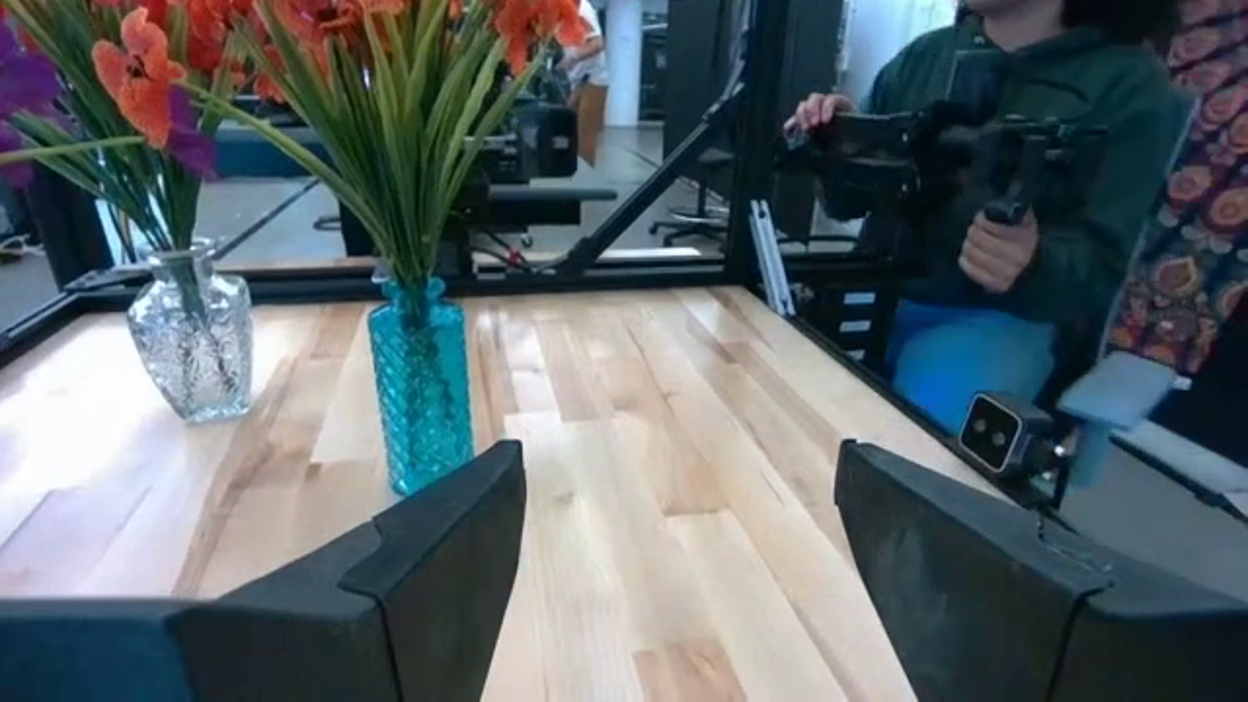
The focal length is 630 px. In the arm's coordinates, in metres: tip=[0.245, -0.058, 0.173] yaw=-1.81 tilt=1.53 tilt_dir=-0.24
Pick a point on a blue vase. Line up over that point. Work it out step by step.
Blue vase: at (422, 398)
Going straight down, the gripper lands: below the picture
Offset right in the picture ≈ -0.128 m
Offset up in the picture ≈ 0.238 m
Picture right, in the arm's axes = (cos(yaw), sin(yaw)) = (cos(-1.81), sin(-1.81)) = (-0.237, -0.972)
Picture up, in the arm's axes = (-sin(yaw), cos(yaw)) = (0.972, -0.237)
Move = offset right × picture right + offset up × picture up = -0.128 × (-0.237, -0.972) + 0.238 × (0.972, -0.237) = (0.262, 0.068) m
Target = tip + move = (0.245, -0.058) + (0.262, 0.068) = (0.507, 0.010) m
Distance to move = √(0.262² + 0.068²) = 0.271 m
Lined up before the move (within 0.02 m)? 0.271 ≥ 0.02, so no
